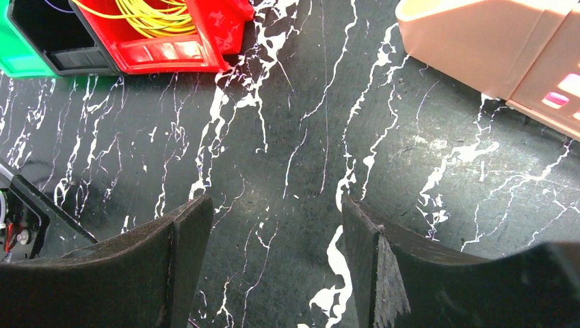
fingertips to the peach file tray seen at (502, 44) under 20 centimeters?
Yep
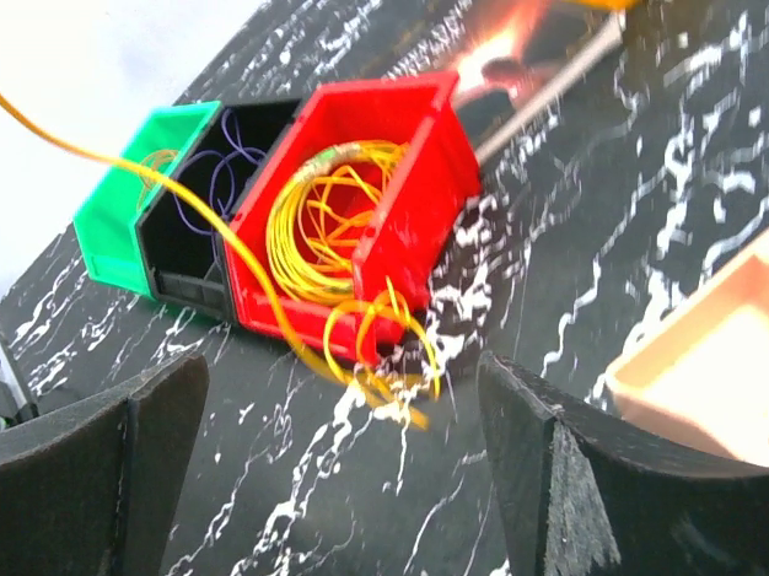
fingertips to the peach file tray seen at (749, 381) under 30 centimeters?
Yep
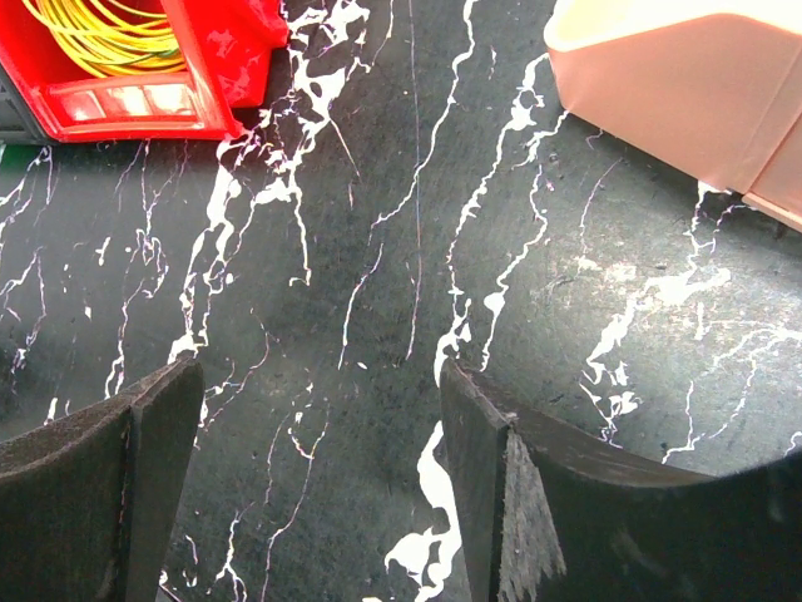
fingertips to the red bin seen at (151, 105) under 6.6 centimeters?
Nope
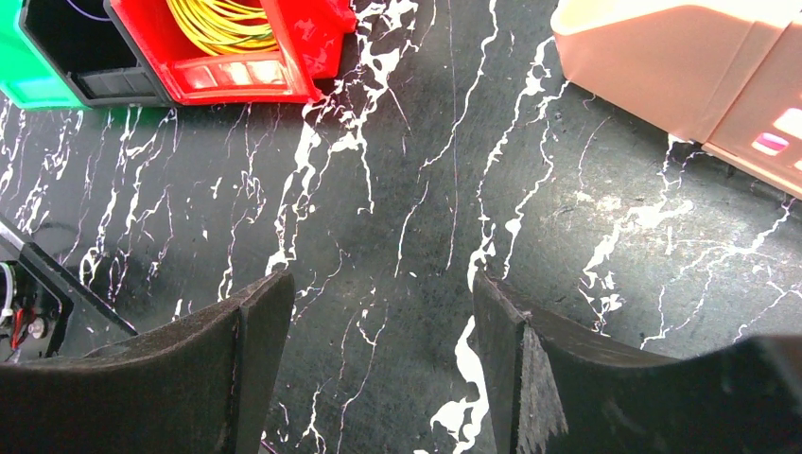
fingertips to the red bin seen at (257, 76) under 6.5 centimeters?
Nope
